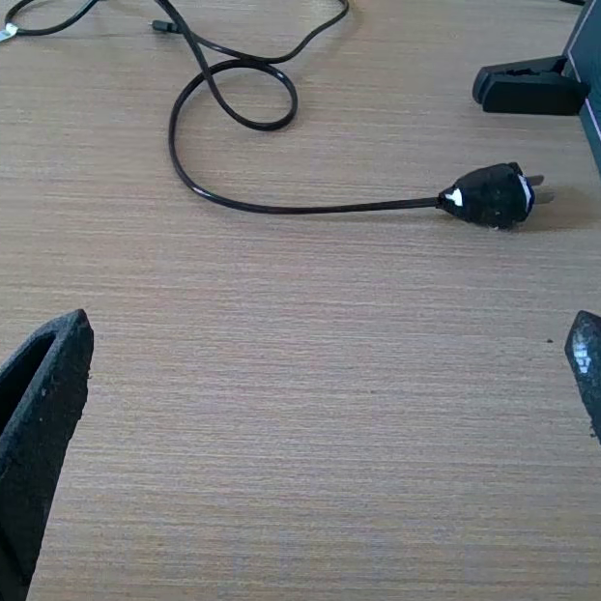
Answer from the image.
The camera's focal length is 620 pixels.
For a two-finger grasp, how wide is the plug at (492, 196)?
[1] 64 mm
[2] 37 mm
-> 2
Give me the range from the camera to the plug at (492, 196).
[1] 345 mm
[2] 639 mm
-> 1
